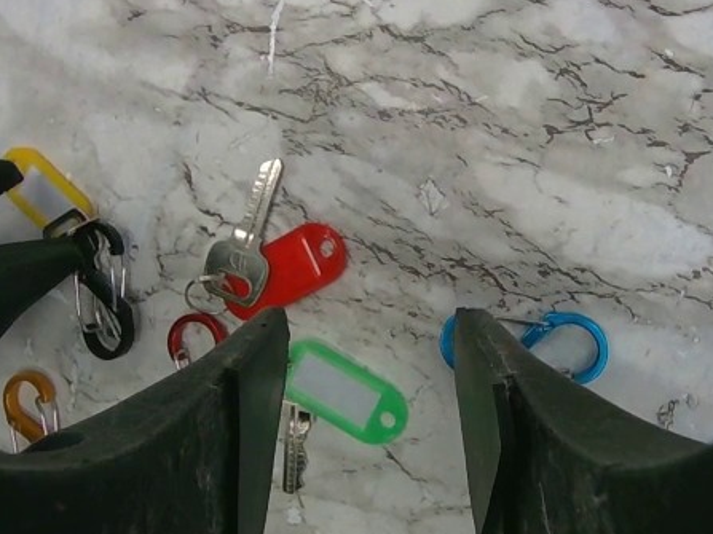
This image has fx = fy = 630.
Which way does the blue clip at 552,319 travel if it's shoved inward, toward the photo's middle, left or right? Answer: left
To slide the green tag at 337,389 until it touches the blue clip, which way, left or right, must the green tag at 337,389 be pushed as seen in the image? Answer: right
